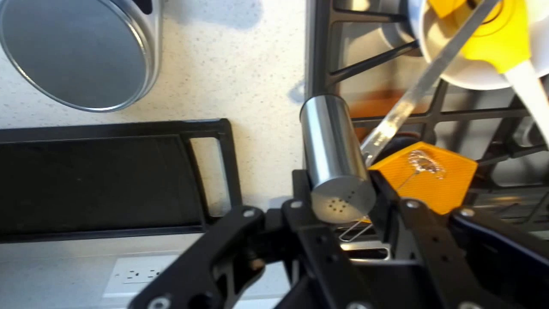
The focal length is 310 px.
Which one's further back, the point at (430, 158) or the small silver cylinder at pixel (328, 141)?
the point at (430, 158)
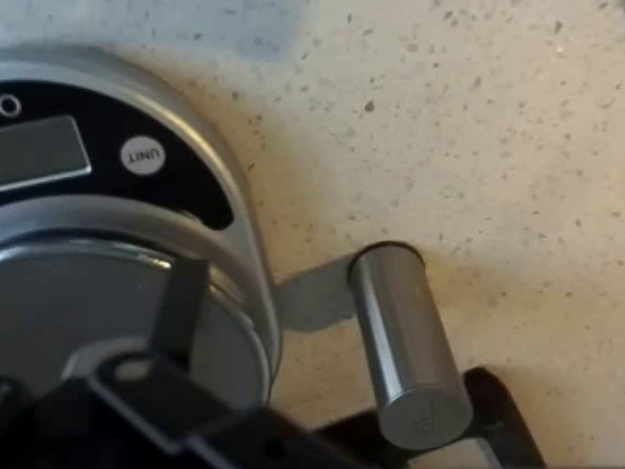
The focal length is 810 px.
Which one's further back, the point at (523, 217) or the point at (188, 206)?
the point at (523, 217)
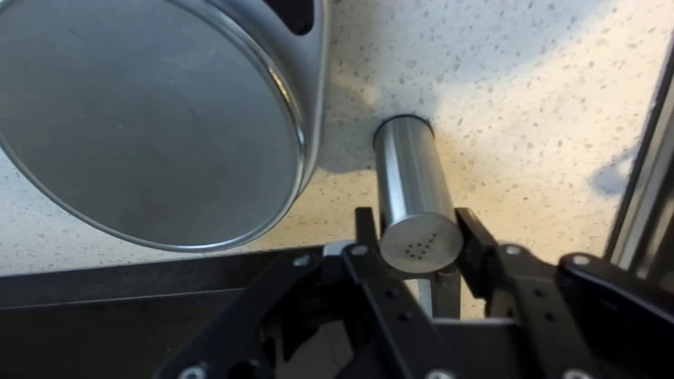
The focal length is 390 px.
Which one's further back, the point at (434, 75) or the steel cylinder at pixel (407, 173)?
the point at (434, 75)
